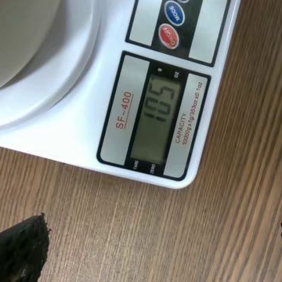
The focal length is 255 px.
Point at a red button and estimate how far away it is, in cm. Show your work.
Location: (170, 34)
Edges: (161, 25), (175, 47)
Span in pixels = √((175 − 161)² + (47 − 25)²) = 26 px
True span ≈ 1.6 cm
Depth = focal length × true span ÷ span in pixels = 255 × 1.6 ÷ 26 = 15.7 cm
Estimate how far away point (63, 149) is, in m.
0.150
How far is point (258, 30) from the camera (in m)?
0.170
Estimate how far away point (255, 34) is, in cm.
17.0
